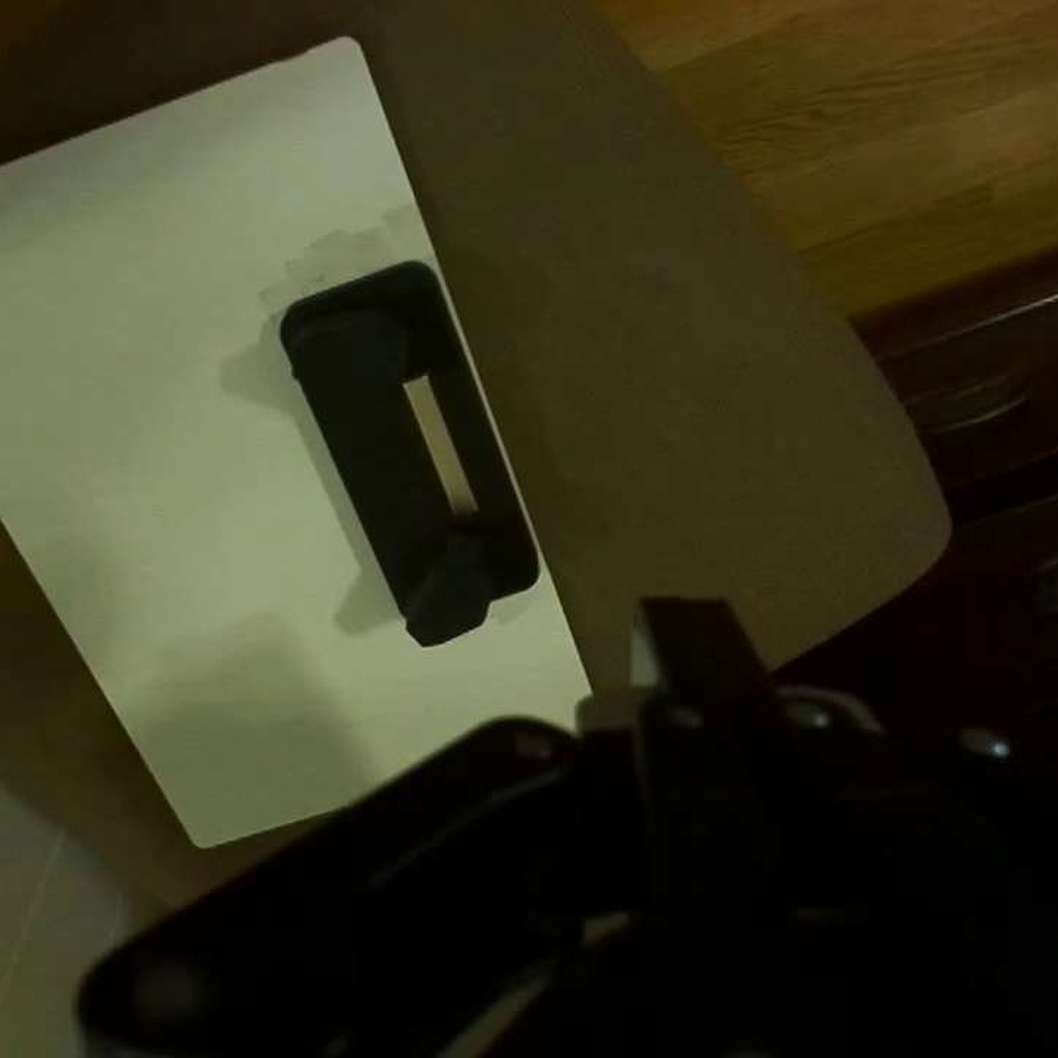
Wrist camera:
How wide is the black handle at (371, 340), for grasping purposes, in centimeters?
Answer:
5.9 centimeters.
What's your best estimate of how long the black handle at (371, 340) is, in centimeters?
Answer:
13.3 centimeters.
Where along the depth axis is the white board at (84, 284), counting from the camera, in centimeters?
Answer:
38.4 centimeters.
